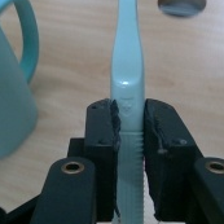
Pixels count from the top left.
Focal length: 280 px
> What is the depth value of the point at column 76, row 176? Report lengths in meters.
0.067 m
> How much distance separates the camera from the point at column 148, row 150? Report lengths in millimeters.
91 mm
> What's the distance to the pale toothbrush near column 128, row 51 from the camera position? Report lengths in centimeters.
9.8 cm
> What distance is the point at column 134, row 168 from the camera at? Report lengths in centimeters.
9.6 cm
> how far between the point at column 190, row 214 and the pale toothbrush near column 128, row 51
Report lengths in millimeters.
56 mm
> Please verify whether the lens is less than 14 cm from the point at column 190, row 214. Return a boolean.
True
